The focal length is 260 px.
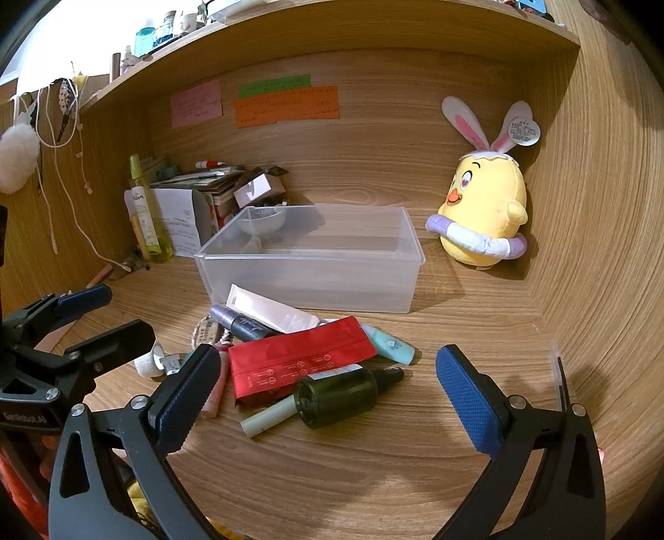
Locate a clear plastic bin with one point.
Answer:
(311,266)

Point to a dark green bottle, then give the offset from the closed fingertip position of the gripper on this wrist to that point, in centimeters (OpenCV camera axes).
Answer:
[344, 394], offset (1.0, 4.5, 3.5)

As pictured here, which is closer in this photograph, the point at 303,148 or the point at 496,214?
the point at 496,214

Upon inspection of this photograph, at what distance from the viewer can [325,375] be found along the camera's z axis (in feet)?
0.564

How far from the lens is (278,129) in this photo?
41.8 centimetres

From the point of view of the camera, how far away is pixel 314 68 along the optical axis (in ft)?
1.115

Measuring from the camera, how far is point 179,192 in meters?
0.360

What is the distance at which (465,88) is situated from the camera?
0.299 m

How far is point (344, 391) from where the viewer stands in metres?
0.165

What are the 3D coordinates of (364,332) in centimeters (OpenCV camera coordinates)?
(3.5, 5.3, 23.7)

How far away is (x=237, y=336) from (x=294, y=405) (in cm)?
10.0

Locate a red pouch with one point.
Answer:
[299, 357]

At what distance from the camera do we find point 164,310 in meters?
0.308

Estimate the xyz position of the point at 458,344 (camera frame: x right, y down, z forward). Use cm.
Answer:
(13.8, 7.2, 23.8)

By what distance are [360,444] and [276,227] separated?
0.341 meters

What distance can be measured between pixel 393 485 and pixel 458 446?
0.060m

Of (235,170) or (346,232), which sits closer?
(346,232)

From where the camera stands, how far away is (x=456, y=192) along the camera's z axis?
1.052 ft

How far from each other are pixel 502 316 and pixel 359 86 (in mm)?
415

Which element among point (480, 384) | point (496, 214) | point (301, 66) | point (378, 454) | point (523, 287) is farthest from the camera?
point (301, 66)

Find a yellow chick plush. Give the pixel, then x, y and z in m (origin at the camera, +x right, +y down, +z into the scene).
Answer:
(485, 216), at (0.203, -0.076, 0.279)
